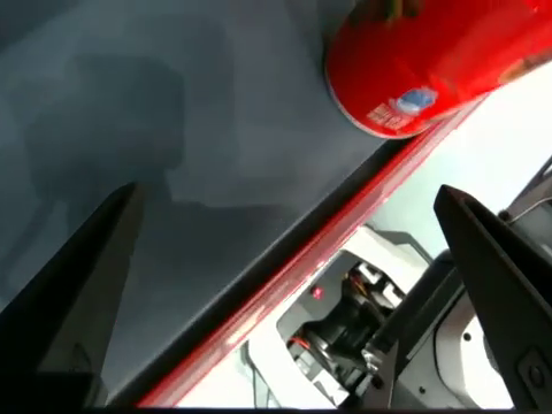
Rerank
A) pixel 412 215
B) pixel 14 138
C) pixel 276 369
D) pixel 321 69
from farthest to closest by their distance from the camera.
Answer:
pixel 412 215 → pixel 276 369 → pixel 321 69 → pixel 14 138

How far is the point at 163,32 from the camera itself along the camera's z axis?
6.84 inches

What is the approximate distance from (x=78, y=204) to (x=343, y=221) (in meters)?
0.12

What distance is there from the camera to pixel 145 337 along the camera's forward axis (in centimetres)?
15.6

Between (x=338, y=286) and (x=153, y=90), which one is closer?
(x=153, y=90)

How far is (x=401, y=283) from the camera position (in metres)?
1.03

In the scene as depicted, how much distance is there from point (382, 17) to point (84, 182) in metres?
0.13

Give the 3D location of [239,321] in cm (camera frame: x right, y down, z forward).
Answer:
(-1.7, 5.3, 17.3)

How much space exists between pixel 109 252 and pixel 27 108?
4.02 inches

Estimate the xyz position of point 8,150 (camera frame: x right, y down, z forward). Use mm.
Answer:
(-112, -24, 154)

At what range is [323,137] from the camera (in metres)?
0.18

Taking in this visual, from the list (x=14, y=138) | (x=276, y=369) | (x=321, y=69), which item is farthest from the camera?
(x=276, y=369)

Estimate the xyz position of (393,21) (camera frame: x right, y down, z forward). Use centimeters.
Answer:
(4.0, -6.3, 13.0)

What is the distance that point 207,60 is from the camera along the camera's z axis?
0.579 feet

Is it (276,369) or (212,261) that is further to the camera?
(276,369)

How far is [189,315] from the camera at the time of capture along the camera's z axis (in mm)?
161

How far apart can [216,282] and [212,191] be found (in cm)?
4.0

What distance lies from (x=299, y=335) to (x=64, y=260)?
36.74 inches

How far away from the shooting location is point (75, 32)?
16.5cm

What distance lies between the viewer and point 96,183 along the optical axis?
6.28 inches

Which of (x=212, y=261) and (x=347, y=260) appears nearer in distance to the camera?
(x=212, y=261)

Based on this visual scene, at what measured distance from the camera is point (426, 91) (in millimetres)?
142

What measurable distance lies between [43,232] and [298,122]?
123 mm
